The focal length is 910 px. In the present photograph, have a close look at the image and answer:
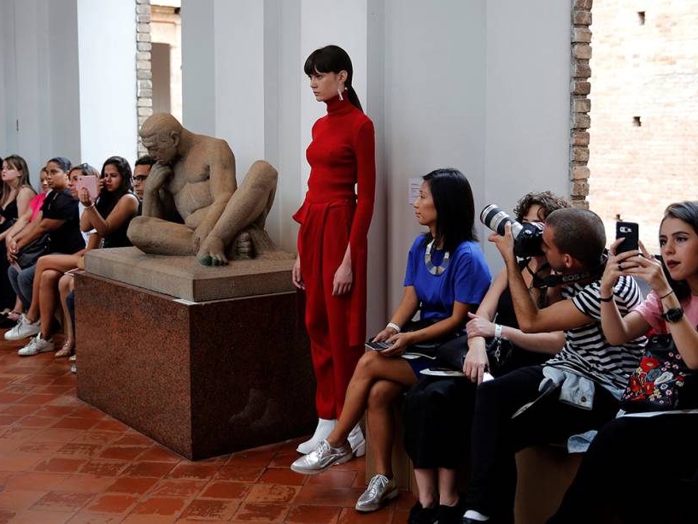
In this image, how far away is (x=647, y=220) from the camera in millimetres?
12966

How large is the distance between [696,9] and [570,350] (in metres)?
10.6

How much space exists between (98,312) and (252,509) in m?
1.93

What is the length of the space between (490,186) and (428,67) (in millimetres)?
663

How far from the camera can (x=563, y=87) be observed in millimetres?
4318

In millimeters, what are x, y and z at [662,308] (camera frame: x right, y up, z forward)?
(1016, -149, 2920)

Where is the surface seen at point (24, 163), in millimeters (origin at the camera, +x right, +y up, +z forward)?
(-3137, 949, 8794)

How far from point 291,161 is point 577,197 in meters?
1.78

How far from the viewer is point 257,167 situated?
483cm

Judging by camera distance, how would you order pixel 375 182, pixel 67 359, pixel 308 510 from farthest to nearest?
pixel 67 359 > pixel 375 182 > pixel 308 510

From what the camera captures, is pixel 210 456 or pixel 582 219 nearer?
pixel 582 219

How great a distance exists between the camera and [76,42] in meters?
8.88

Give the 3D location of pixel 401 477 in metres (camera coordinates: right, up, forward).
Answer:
(0.23, -0.94, 3.95)

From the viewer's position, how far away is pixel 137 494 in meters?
3.99

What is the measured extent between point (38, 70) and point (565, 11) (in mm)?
6792

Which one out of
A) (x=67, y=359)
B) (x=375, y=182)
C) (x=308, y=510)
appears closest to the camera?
(x=308, y=510)

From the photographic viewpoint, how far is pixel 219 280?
447 centimetres

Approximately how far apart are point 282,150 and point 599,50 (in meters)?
9.29

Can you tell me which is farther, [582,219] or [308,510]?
[308,510]

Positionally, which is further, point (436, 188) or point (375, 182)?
point (375, 182)

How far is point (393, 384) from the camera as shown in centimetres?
378

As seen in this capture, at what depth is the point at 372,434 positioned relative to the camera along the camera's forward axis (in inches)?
149

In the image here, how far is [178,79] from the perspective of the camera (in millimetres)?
16748
